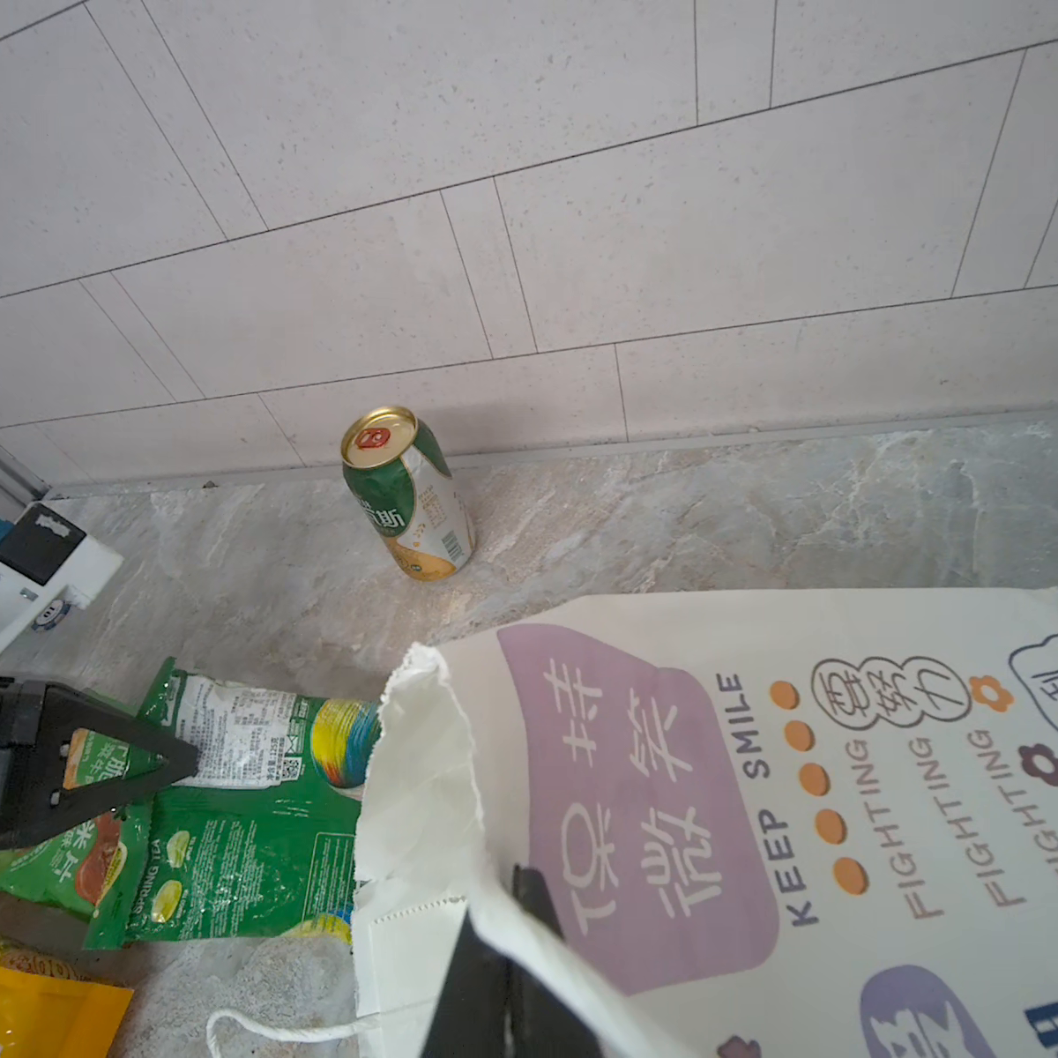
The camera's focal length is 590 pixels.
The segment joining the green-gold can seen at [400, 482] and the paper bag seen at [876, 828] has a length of 0.300 m.
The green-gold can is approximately 0.060 m in width.
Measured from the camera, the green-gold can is 0.377 m away.
